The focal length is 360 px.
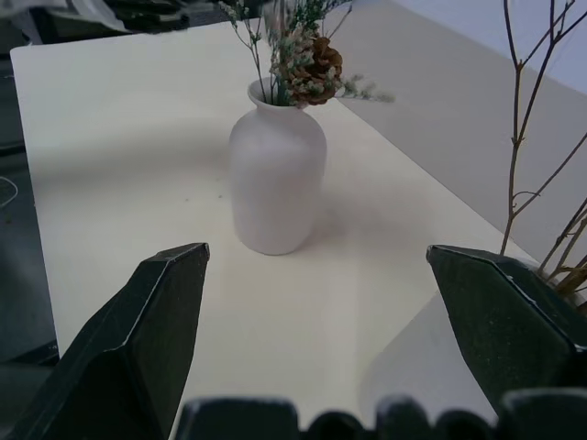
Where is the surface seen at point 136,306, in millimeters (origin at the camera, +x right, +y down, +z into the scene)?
(-27, 16, 63)

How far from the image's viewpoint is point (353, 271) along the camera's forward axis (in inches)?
13.22

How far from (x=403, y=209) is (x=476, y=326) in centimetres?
34.2

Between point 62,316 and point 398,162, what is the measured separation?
1.317 ft

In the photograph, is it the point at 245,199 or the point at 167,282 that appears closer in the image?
the point at 167,282

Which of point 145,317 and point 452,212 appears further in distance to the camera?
point 452,212

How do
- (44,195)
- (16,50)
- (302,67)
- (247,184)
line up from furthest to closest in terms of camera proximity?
(16,50) > (44,195) > (247,184) > (302,67)

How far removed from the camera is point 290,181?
0.278 m

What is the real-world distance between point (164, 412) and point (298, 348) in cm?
22.0

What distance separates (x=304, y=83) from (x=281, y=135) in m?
0.042

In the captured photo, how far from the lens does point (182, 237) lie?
339 millimetres

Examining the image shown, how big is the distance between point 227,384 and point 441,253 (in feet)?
0.671

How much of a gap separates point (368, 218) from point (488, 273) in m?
0.318

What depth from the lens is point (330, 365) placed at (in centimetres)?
26.7

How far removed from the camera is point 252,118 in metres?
0.262

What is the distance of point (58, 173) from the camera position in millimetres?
383

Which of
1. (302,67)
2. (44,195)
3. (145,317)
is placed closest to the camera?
(145,317)

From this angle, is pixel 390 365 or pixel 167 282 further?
pixel 390 365

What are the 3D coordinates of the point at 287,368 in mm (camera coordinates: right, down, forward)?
(-1, 109, 264)

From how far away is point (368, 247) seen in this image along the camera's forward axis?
360 mm

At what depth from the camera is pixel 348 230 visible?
374mm

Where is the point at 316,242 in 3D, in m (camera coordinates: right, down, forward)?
(0.028, 0.023, 0.357)

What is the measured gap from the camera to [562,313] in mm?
63
